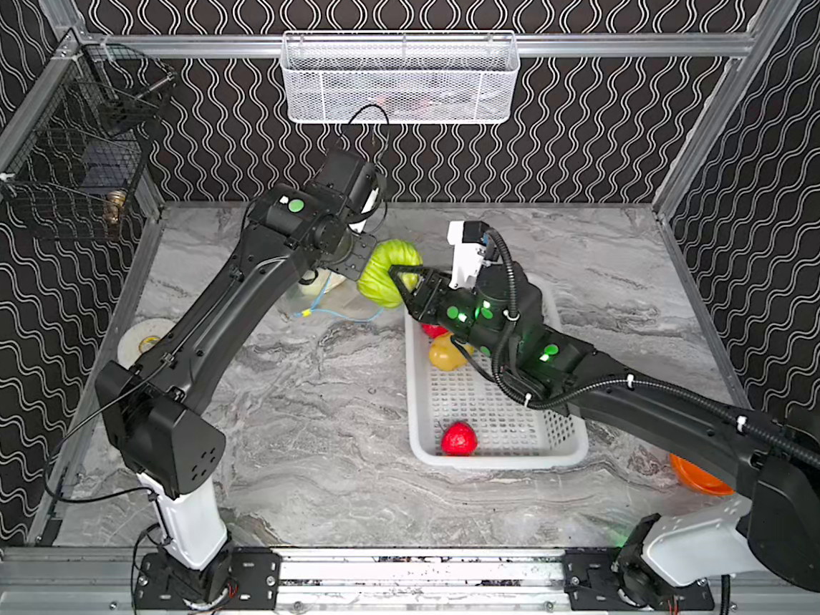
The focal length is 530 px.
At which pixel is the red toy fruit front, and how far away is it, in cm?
(458, 439), 82.9 cm
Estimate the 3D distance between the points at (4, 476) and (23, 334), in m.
0.204
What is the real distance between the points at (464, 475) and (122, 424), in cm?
56.6
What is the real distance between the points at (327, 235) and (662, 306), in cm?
80.3
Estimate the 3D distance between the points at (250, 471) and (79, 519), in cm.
26.0
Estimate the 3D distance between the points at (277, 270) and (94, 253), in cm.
68.4
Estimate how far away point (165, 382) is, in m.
0.452
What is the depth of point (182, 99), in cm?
106.1
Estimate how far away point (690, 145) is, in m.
1.119
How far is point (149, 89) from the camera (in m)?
0.930
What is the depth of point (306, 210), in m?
0.535
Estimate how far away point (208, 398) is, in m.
0.487
